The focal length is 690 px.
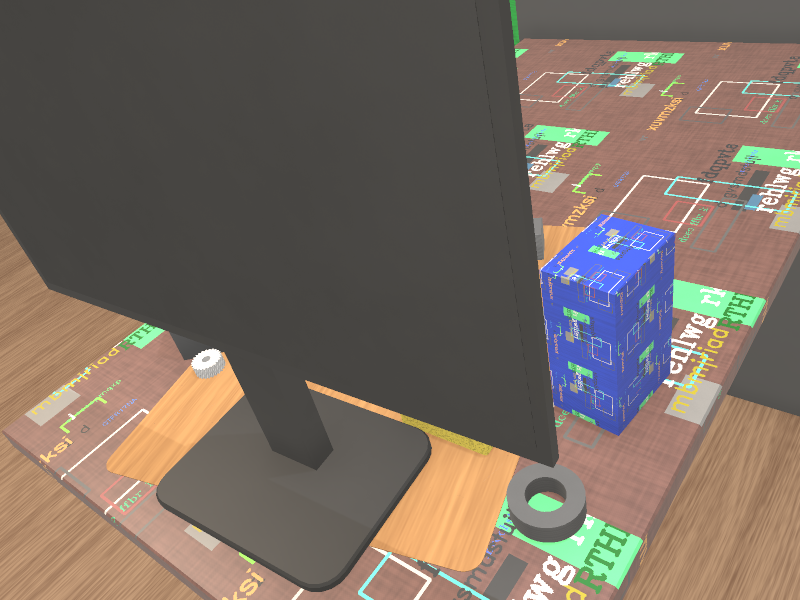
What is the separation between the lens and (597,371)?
0.554 m

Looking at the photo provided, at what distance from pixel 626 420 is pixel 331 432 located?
264 mm

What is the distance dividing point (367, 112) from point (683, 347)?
463mm

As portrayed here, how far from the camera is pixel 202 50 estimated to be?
1.109 ft

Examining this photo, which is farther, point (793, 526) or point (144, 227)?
point (793, 526)

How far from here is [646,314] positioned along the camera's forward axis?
0.544m

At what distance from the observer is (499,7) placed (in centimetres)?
24.0

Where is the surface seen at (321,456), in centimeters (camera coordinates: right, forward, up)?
(-7.0, 61.1, -13.9)

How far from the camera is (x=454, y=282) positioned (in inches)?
13.37

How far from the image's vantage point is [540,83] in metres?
1.213

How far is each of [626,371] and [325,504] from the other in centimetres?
27.1

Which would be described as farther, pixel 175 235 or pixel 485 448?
pixel 485 448

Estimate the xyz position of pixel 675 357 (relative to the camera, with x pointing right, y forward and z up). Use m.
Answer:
(0.256, 0.640, -0.054)

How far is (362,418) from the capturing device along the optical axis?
2.125 feet

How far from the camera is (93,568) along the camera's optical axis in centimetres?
163.8

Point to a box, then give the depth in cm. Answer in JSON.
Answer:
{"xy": [609, 319], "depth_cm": 51.0}

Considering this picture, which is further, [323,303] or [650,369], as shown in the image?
[650,369]

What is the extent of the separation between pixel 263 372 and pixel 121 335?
6.700 feet
